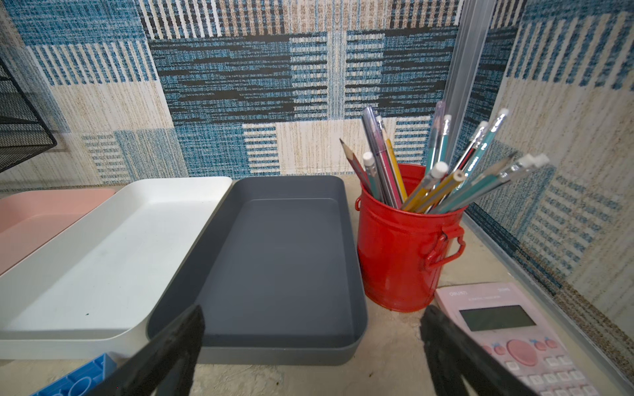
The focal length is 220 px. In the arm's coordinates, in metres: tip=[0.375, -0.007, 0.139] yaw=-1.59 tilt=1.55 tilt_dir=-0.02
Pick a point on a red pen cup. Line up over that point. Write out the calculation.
Red pen cup: at (405, 247)
Spot straight below the gripper: below the picture
Error right in the picture ≈ 0.078 m
Error up in the picture ≈ 0.089 m
Picture right, in the arm's axes = (cos(yaw), sin(yaw)) = (cos(-1.59), sin(-1.59)) = (-0.019, -1.000)
Picture up, in the arm's axes = (-sin(yaw), cos(yaw)) = (1.000, -0.019)
Move = error right · picture right + error up · picture up = 0.078 · (-0.019, -1.000) + 0.089 · (1.000, -0.019) = (0.088, -0.080) m
Target = tip + move = (0.375, -0.007) + (0.088, -0.080) = (0.463, -0.087) m
Distance to move = √(0.088² + (-0.080)²) = 0.119 m
Lined up already (within 0.02 m)? 0.119 ≥ 0.02, so no
